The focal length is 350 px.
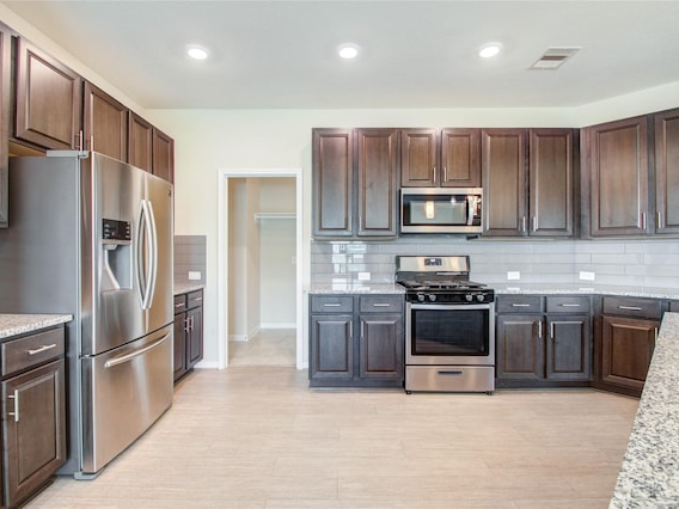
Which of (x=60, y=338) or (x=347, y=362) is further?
(x=347, y=362)

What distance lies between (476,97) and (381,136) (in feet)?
3.34

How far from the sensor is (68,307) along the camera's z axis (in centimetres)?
191

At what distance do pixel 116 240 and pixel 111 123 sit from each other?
1.12 meters

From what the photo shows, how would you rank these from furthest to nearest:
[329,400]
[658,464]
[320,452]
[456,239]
[456,239], [329,400], [320,452], [658,464]

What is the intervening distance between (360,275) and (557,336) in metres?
1.90

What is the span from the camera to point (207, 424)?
254 cm

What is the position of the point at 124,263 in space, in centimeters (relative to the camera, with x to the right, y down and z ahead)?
(-132, 5, 216)

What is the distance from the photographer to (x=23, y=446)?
1667mm

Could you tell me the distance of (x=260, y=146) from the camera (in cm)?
377

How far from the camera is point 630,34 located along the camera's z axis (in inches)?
96.2

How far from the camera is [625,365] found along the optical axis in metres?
2.97

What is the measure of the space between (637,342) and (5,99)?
462 cm

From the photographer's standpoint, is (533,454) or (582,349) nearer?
(533,454)

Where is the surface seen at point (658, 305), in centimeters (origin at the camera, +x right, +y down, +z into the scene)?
(256, 41, 282)

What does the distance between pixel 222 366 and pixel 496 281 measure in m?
3.04

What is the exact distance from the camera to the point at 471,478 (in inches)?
77.1

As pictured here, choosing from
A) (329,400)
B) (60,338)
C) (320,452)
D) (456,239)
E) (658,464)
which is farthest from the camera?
(456,239)

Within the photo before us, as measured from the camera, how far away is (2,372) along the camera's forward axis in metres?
1.58

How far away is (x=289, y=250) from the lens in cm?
569

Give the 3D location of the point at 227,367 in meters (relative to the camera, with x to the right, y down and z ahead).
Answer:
(-1.20, 1.21, 3.77)

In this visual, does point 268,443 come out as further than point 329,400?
No

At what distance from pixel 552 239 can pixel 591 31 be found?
1.79m
